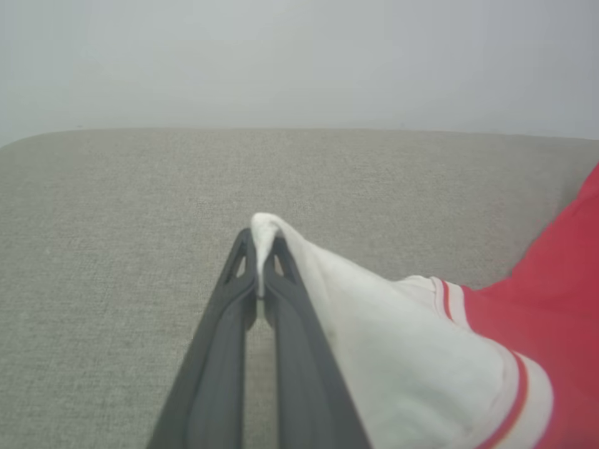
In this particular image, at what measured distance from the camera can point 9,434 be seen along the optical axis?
5.24 inches

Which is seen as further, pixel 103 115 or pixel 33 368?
pixel 103 115

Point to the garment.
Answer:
(404, 350)

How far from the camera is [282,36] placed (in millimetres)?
497

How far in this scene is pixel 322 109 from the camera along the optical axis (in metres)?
0.586

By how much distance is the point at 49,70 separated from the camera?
483mm

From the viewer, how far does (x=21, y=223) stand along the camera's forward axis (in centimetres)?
23.5

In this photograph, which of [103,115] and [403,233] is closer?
[403,233]

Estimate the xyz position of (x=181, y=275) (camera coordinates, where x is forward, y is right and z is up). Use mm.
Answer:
(207, -82, -36)

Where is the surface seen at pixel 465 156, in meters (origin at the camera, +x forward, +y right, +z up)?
(0.376, 0.195, 0.081)

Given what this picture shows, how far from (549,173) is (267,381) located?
1.249ft

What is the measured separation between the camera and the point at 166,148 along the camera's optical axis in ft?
1.139

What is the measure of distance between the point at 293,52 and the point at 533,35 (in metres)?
0.425

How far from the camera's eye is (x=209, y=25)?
474 millimetres

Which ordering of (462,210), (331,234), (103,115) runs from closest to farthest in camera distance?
(331,234) → (462,210) → (103,115)

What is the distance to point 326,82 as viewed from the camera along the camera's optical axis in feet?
1.818

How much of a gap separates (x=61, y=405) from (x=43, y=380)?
0.064 ft

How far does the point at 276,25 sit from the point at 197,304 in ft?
1.578
